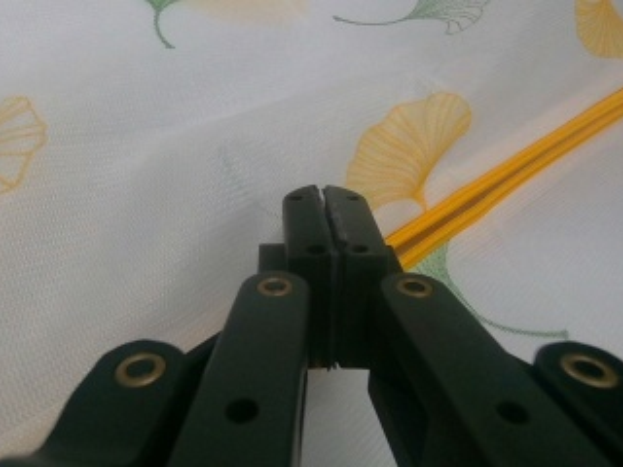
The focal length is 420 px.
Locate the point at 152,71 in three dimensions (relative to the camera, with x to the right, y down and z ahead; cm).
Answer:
(-5.0, -5.1, 13.0)

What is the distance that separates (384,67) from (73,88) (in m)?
0.113

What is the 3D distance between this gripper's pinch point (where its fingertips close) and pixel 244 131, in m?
0.047

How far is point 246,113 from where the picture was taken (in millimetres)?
135

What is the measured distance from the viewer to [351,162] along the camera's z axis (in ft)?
0.463

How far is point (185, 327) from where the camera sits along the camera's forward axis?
101mm

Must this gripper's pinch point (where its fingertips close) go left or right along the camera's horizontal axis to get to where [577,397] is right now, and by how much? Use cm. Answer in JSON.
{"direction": "right", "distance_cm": 2.9}

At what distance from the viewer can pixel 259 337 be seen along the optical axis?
0.203 ft

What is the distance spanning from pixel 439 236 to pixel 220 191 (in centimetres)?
7.1

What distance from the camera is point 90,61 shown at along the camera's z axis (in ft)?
0.407

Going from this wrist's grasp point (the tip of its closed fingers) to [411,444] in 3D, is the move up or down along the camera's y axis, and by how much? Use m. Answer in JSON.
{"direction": "down", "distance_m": 0.031}

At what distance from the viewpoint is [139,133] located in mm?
119

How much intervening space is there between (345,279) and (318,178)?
5.9 cm

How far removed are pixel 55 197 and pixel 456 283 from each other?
4.53 inches

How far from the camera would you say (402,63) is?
173 mm

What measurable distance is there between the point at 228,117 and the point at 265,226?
4.2 cm

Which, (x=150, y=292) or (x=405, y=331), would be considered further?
(x=150, y=292)

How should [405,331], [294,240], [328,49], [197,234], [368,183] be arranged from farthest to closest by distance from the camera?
[328,49], [368,183], [197,234], [294,240], [405,331]

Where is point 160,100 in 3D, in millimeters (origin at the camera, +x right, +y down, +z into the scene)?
(-46, -41, 126)

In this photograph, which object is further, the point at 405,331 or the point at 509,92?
the point at 509,92

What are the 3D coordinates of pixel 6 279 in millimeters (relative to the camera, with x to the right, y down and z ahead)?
(-68, 10, 91)

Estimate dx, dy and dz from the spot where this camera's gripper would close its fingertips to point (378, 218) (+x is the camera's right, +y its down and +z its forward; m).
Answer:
(0.016, -0.006, 0.019)

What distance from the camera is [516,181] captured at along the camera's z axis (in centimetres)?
16.4

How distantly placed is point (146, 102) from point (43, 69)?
0.030 metres

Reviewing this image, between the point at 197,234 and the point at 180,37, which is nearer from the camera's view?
the point at 197,234

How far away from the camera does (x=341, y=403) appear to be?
0.314 ft

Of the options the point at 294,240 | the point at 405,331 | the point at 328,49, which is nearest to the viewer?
the point at 405,331
